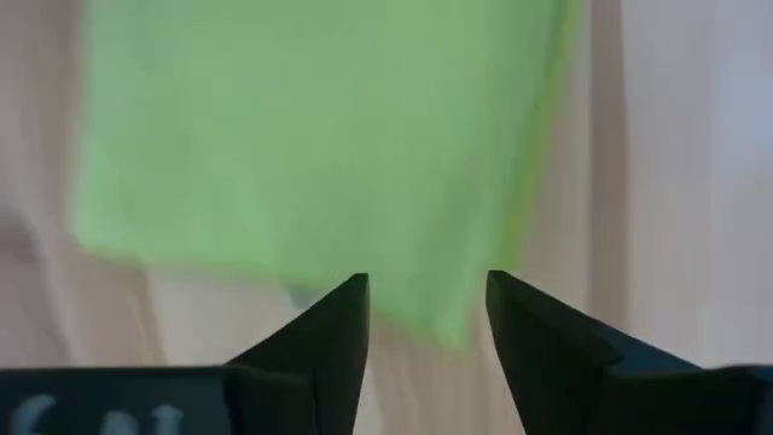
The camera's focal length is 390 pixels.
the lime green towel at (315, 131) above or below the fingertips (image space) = above
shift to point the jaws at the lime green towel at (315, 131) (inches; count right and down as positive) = (-1.4, -1.5)
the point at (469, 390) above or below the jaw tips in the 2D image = below
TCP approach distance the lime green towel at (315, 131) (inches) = 1.8
